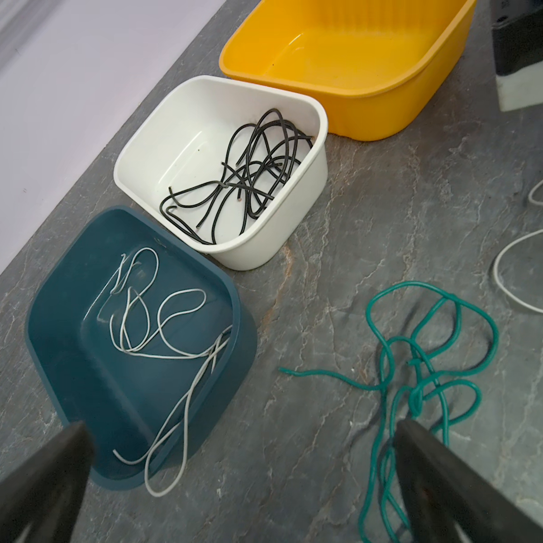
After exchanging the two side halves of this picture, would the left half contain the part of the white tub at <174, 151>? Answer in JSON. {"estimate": "no"}
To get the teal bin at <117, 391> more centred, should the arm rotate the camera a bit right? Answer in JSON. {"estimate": "no"}
